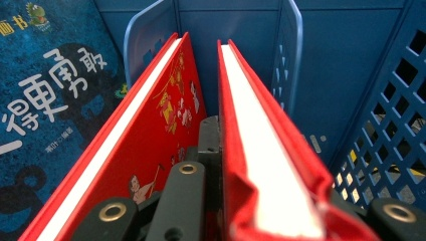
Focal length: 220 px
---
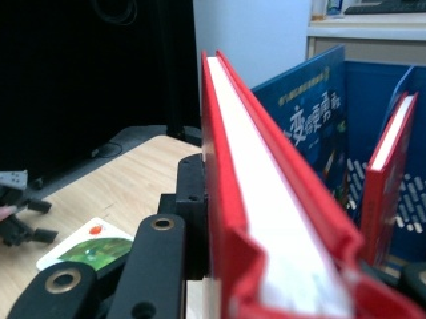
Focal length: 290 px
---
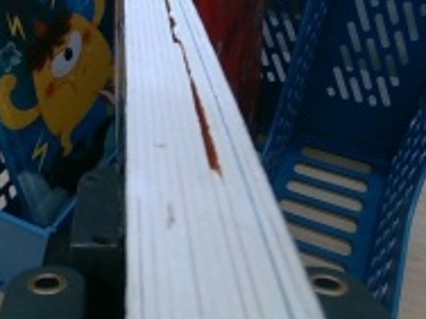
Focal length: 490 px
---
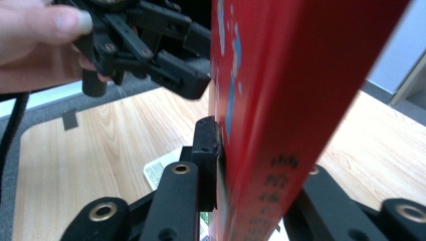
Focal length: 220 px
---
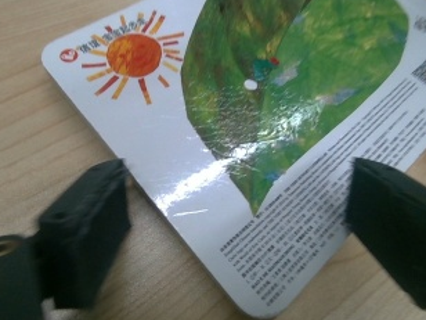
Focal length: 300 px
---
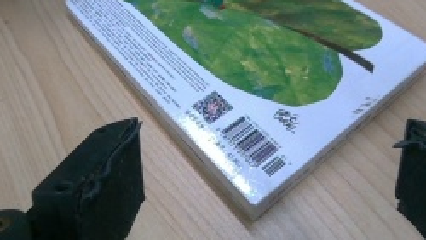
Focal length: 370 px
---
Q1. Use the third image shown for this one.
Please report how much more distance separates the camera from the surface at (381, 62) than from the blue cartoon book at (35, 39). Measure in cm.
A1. Close to 12.6 centimeters.

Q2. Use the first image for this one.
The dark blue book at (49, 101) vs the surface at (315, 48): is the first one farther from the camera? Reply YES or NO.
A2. NO

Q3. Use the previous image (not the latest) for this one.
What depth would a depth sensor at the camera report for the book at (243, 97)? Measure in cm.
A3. About 10.8 centimeters.

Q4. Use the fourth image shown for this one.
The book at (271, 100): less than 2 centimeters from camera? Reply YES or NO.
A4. NO

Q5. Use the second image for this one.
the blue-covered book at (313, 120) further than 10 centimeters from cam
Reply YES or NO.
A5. YES

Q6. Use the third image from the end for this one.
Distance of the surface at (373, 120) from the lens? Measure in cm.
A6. Roughly 37.9 centimeters.

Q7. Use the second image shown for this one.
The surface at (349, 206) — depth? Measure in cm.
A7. About 45.4 centimeters.

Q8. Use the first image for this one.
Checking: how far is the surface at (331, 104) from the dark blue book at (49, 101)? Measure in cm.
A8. Roughly 22.4 centimeters in a straight line.

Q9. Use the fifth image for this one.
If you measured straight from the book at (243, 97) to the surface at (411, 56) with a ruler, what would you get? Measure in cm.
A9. Somewhere around 9.1 centimeters.

